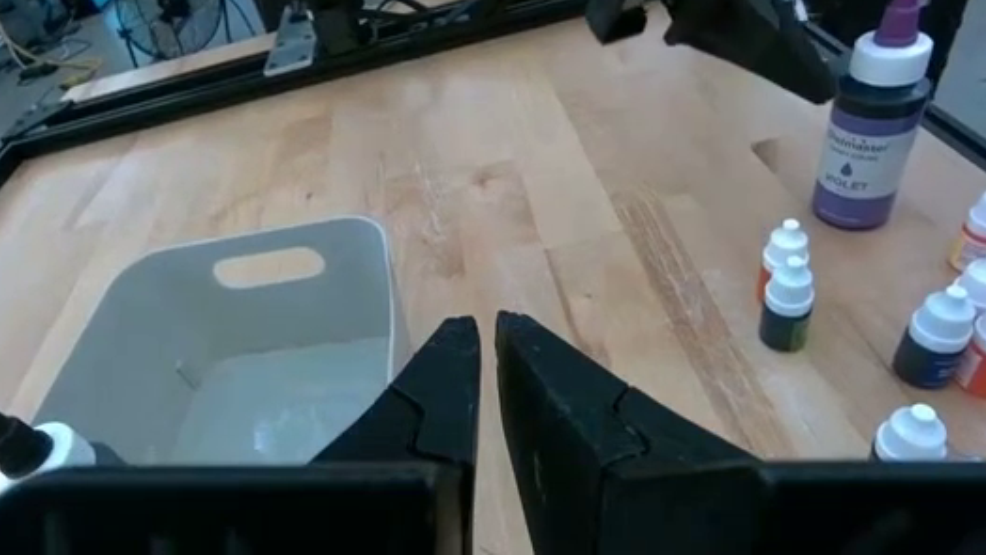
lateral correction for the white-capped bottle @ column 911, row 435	Right
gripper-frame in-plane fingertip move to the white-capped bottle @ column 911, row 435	Right 14.3cm, down 7.2cm
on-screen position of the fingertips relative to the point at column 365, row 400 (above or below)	Above
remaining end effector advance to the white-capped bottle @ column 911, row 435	6.0cm
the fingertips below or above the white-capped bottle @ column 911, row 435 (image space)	Above
